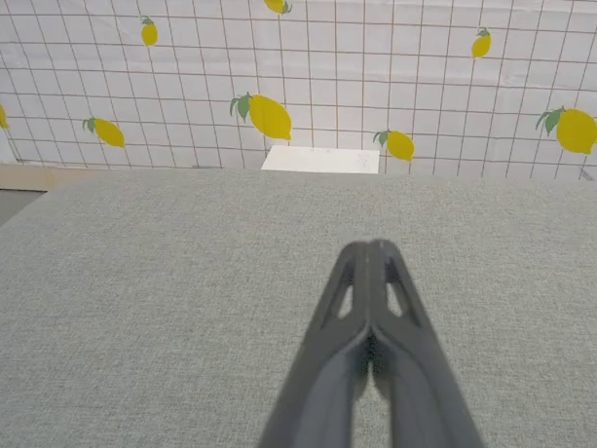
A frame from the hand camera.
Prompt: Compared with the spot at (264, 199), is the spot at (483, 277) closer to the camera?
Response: yep

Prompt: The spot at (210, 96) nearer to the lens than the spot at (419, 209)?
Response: nope

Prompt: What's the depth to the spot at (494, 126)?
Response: around 34.7 inches

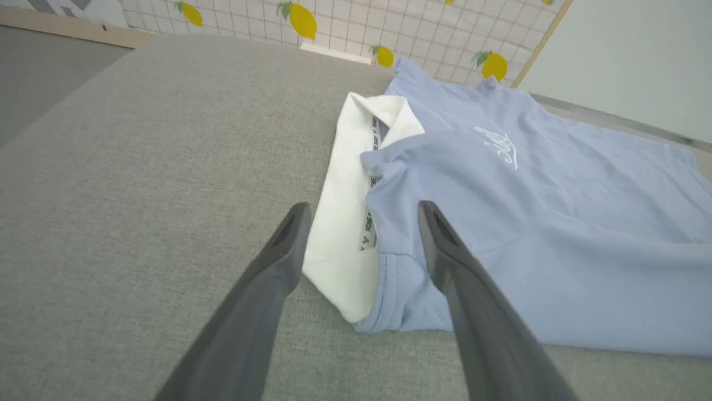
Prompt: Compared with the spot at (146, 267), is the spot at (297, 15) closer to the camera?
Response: nope

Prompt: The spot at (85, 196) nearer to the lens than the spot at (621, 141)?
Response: yep

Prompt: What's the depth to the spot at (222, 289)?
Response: around 6.5 inches

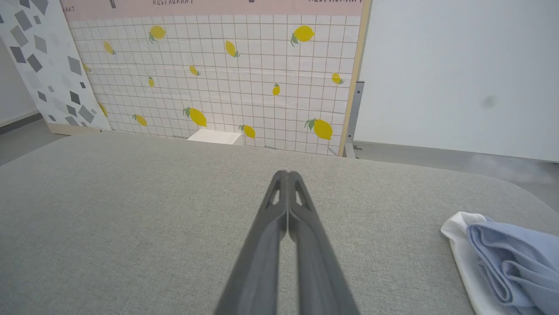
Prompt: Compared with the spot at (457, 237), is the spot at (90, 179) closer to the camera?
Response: nope

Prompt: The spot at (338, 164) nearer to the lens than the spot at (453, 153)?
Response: yep

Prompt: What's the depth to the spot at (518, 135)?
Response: around 36.4 inches

